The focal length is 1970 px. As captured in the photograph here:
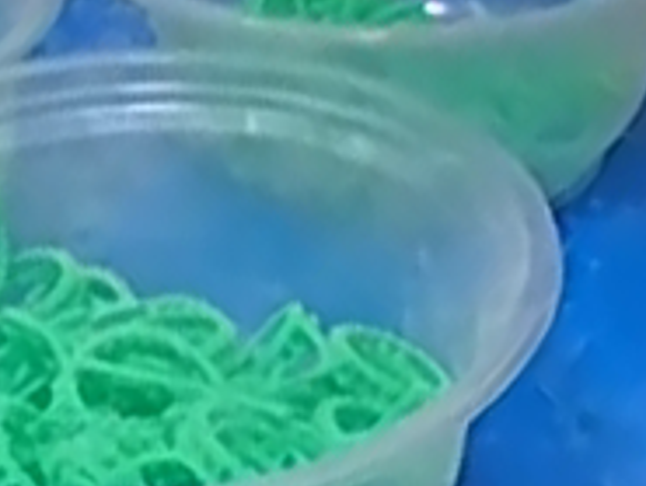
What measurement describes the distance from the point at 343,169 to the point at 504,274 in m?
0.053

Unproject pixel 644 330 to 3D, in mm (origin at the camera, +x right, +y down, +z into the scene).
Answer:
(63, 17, 386)

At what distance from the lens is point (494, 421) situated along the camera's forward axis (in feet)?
1.186

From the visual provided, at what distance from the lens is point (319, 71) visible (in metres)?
0.358

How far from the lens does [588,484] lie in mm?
348

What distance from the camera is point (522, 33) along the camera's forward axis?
1.377ft

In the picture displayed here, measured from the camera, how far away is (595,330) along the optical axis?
1.271 ft

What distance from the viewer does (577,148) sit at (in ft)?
1.423

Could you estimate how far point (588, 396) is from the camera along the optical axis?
1.216ft

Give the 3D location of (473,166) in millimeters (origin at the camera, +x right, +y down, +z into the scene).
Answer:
(26, -13, 336)

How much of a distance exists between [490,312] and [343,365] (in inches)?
1.11

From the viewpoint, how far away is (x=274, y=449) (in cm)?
29.4

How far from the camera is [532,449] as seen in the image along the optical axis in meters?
0.357

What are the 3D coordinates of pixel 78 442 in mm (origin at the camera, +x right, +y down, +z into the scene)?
(-37, 30, 301)
